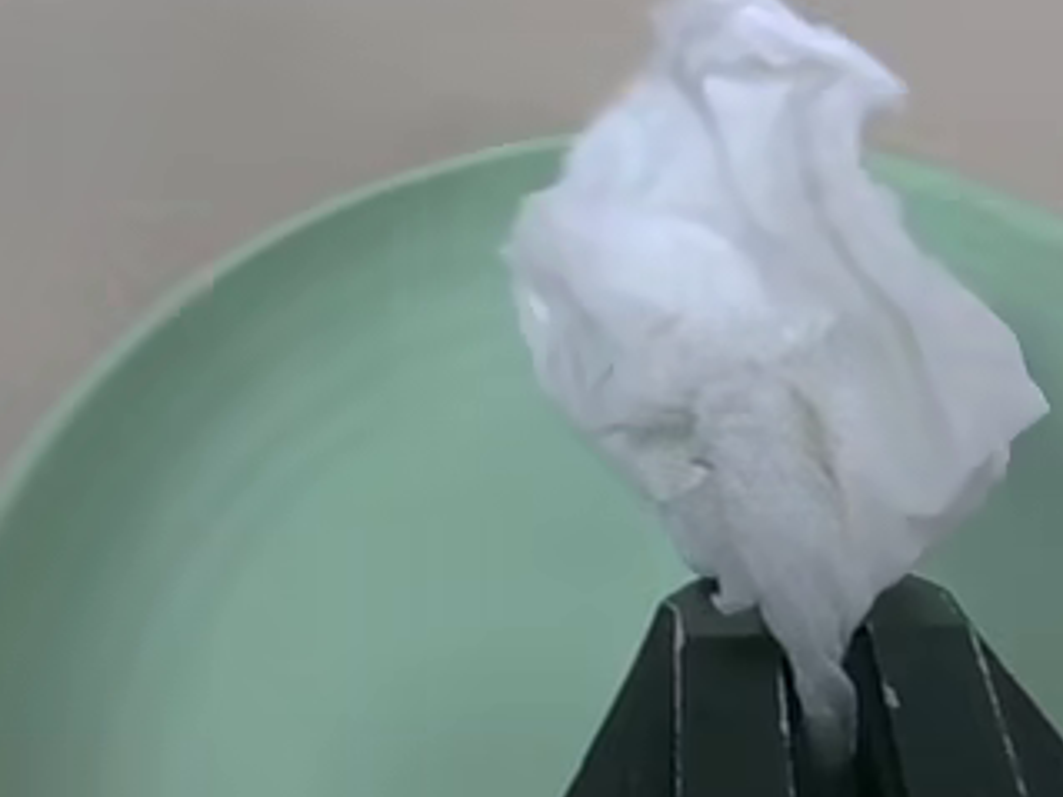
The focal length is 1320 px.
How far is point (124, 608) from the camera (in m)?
0.155
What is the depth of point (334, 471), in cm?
17.1
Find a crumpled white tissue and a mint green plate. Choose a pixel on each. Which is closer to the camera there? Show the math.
Crumpled white tissue: pixel (764, 385), depth ≈ 9.0 cm
Mint green plate: pixel (241, 768), depth ≈ 15.1 cm
Comparison: 9.0 < 15.1
Closer: crumpled white tissue
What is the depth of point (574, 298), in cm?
9.7
